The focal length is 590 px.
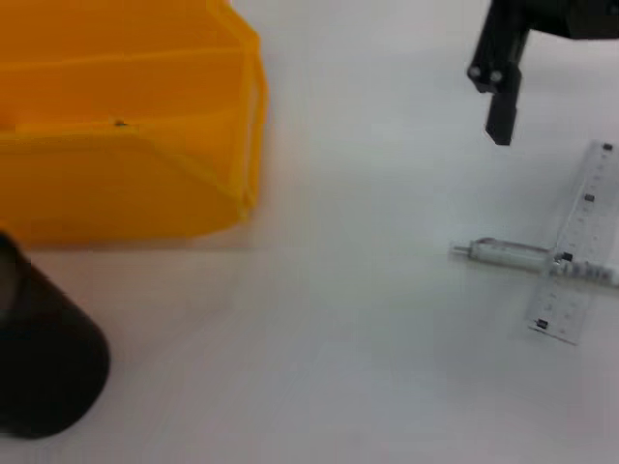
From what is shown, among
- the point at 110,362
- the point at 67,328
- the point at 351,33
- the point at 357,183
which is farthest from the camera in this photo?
the point at 351,33

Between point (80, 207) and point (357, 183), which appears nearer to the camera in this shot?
point (80, 207)

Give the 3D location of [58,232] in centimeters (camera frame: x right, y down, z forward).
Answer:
(-16.3, -0.1, 39.7)

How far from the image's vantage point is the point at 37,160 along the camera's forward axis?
0.32 m

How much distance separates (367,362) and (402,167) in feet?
0.47

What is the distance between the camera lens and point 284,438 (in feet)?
1.05

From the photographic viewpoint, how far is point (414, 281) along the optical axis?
36.1 centimetres

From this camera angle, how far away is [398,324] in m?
0.35

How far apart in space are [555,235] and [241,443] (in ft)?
0.73

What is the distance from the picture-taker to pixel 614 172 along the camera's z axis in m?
0.38

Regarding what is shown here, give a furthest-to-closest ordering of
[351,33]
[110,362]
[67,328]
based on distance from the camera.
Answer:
[351,33] > [110,362] > [67,328]

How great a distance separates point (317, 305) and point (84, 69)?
23.9 cm

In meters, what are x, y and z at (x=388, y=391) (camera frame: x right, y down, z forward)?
(0.047, 0.087, 0.327)

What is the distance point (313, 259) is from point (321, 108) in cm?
13.2

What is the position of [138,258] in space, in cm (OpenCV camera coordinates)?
(-11.0, 1.6, 39.8)

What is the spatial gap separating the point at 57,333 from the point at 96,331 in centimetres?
5.0

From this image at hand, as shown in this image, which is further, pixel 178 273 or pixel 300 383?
pixel 178 273

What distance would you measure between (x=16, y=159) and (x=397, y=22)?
12.39 inches

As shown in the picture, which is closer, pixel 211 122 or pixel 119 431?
pixel 119 431

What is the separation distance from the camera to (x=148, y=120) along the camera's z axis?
1.513 feet

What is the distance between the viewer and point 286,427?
324 millimetres

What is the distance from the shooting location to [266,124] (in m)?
0.45

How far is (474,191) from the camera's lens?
39.0 centimetres
